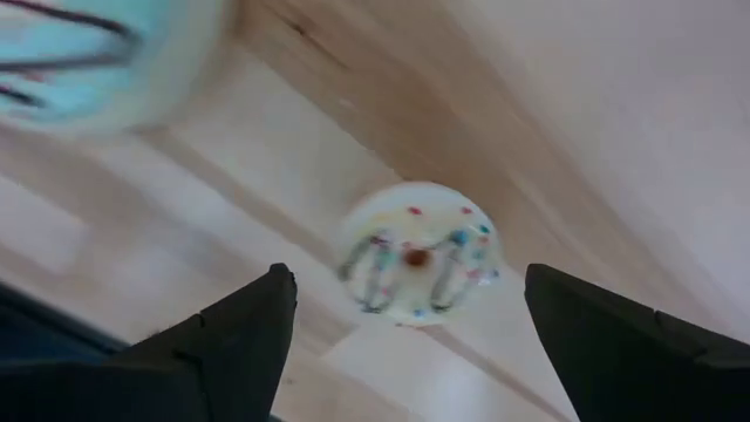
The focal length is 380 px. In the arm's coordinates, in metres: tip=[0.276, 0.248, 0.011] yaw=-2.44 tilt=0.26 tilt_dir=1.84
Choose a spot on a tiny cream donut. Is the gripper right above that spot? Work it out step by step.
Tiny cream donut: pixel (416, 251)
Spot straight below the gripper: (414, 270)
Gap right in the image: about 0.000 m
Gap up in the image: about 0.008 m
Image right, in the arm's axes = (cos(yaw), sin(yaw)) = (cos(-2.44), sin(-2.44)) = (-0.764, -0.645)
Image up, in the arm's axes = (-sin(yaw), cos(yaw)) = (0.645, -0.764)
Move = gap right * image right + gap up * image up = 0.000 * (-0.764, -0.645) + 0.008 * (0.645, -0.764) = (0.005, -0.006) m
New position = tip + move = (0.276, 0.248) + (0.005, -0.006) = (0.281, 0.242) m
Distance to move = sqrt(0.005^2 + (-0.006)^2) = 0.008 m
Lined up (within 0.02 m)? 0.008 < 0.02, so yes
